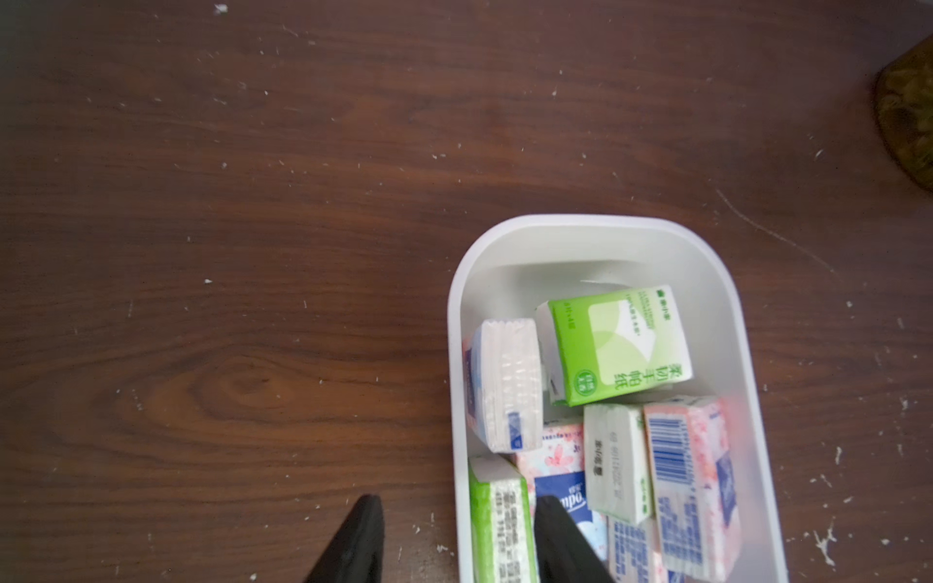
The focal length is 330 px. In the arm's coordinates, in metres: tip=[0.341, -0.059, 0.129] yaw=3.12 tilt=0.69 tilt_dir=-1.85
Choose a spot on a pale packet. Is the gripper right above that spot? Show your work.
Pale packet: at (504, 384)
Spot straight below the gripper: (430, 440)
Gap right in the image ≈ 0.023 m
Gap up in the image ≈ 0.032 m
Image right, in the arm's axes = (cos(yaw), sin(yaw)) = (cos(3.12), sin(3.12)) = (-1.000, 0.022)
Image up, in the arm's axes = (-sin(yaw), cos(yaw)) = (-0.022, -1.000)
Move = gap right × image right + gap up × image up = 0.023 × (-1.000, 0.022) + 0.032 × (-0.022, -1.000) = (-0.024, -0.031) m
Target = tip + move = (0.341, -0.059) + (-0.024, -0.031) = (0.317, -0.090) m
Distance to move = √((-0.024)² + (-0.031)²) = 0.039 m
Lined up (within 0.02 m)? 0.039 ≥ 0.02, so no
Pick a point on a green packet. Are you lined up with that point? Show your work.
Green packet: at (618, 345)
Spot straight below the gripper: (430, 440)
Gap right in the image ≈ 0.093 m
Gap up in the image ≈ 0.050 m
Image right, in the arm's axes = (cos(yaw), sin(yaw)) = (cos(3.12), sin(3.12)) = (-1.000, 0.022)
Image up, in the arm's axes = (-sin(yaw), cos(yaw)) = (-0.022, -1.000)
Move = gap right × image right + gap up × image up = 0.093 × (-1.000, 0.022) + 0.050 × (-0.022, -1.000) = (-0.094, -0.048) m
Target = tip + move = (0.341, -0.059) + (-0.094, -0.048) = (0.247, -0.107) m
Distance to move = √((-0.094)² + (-0.048)²) = 0.106 m
Lined up (within 0.02 m)? 0.106 ≥ 0.02, so no
